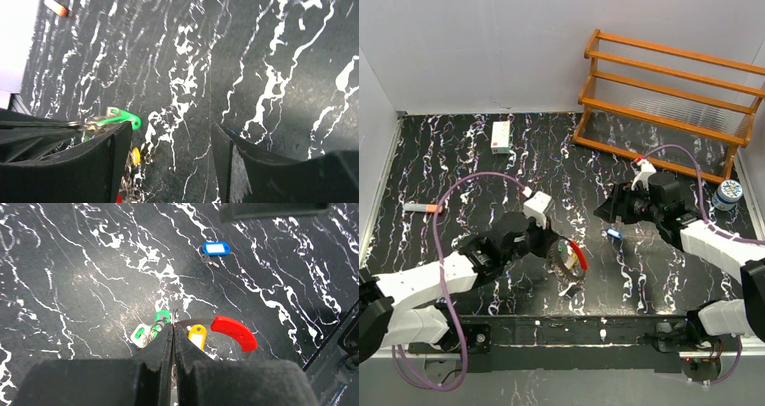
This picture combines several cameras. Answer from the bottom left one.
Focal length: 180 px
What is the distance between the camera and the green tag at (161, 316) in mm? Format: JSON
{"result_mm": 243}
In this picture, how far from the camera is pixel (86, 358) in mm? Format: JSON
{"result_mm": 212}
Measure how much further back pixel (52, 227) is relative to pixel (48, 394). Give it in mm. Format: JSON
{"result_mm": 206}
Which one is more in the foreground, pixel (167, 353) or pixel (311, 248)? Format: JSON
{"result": "pixel (167, 353)"}
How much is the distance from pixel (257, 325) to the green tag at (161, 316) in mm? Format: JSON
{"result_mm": 147}
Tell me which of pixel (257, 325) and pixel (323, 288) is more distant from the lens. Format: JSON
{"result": "pixel (323, 288)"}
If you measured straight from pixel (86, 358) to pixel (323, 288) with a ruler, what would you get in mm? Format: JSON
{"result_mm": 401}
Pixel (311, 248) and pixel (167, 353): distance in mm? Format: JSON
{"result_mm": 391}
